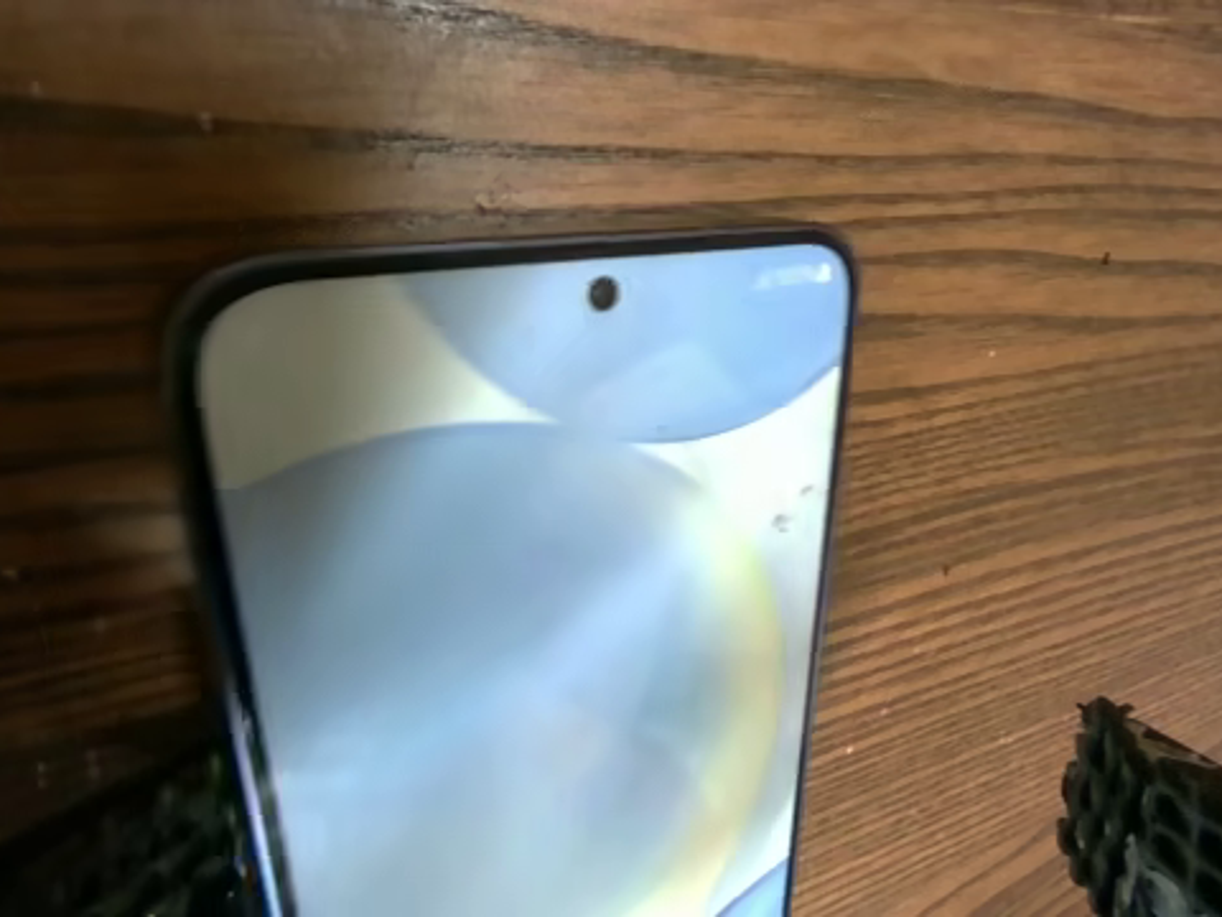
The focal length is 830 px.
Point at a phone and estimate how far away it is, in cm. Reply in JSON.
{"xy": [512, 429], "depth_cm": 9.3}
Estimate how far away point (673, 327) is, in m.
0.099
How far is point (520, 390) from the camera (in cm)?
9.2
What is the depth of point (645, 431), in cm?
10.1
